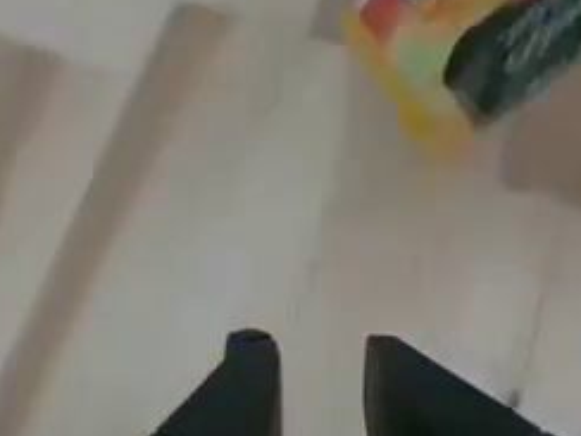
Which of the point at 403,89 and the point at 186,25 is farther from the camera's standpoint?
the point at 186,25

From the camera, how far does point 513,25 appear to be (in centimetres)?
14.2

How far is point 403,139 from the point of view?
0.592ft

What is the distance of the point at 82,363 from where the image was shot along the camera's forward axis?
0.488ft

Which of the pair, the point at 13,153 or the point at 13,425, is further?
the point at 13,153

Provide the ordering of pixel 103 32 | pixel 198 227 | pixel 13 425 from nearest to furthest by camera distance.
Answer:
1. pixel 13 425
2. pixel 198 227
3. pixel 103 32

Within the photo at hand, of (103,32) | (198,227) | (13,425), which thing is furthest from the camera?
(103,32)

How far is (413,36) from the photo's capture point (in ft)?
0.52

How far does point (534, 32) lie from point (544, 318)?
59 mm

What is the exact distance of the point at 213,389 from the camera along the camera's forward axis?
0.09 meters

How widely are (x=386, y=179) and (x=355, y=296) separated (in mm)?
29

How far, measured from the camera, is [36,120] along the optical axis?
175mm

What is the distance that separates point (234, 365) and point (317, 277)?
7.1cm

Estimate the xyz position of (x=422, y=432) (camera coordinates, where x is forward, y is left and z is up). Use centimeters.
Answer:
(8.0, -1.3, -2.2)

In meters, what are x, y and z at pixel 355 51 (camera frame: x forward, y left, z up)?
(0.191, -0.016, 0.040)

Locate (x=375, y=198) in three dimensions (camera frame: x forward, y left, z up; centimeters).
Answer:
(17.3, -1.8, 0.4)

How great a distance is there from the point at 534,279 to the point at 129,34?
0.359ft

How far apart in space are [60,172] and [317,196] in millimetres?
57

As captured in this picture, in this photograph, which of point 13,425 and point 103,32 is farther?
point 103,32

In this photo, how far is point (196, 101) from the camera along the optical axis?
0.593ft

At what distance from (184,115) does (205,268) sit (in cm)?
3.9

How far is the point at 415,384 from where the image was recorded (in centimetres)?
8.8

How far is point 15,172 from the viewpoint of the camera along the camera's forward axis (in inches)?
6.60
